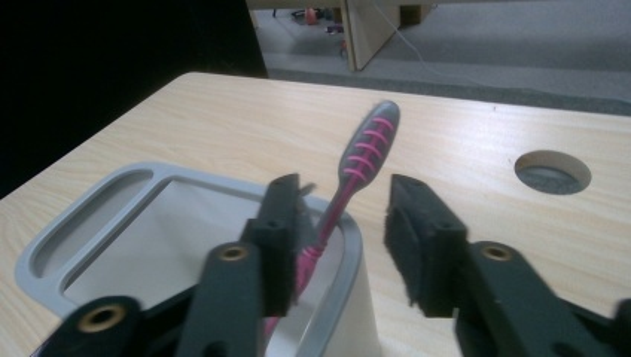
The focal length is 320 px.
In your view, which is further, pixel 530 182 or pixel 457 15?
pixel 457 15

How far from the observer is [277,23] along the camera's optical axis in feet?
7.912

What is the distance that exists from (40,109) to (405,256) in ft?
2.601

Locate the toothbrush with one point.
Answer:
(350, 174)

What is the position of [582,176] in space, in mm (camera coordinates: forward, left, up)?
(251, -210, 1)

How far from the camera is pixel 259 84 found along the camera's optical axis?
46.2cm

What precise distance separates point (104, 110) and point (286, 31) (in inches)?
70.27

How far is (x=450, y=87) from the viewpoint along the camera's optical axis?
4.727ft

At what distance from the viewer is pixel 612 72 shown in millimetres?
1283

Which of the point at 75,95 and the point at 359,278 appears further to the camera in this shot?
the point at 75,95

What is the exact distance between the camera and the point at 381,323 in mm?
201

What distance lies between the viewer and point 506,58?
1507 millimetres

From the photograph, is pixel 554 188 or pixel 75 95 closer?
pixel 554 188

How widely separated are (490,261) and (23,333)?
1.113 ft

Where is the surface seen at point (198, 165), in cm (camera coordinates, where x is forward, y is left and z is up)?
(35.6, 12.8, 1.4)

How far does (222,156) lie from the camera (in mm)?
358

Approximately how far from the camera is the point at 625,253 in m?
0.200

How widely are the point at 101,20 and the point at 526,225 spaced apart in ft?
2.815
